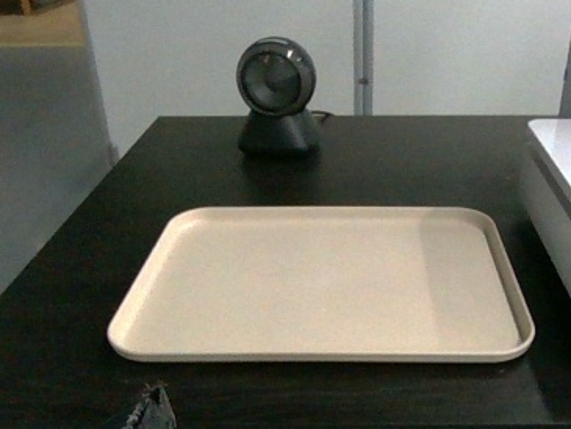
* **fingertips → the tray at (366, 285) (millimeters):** 409
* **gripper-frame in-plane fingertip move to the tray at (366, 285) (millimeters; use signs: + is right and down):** -4, 207
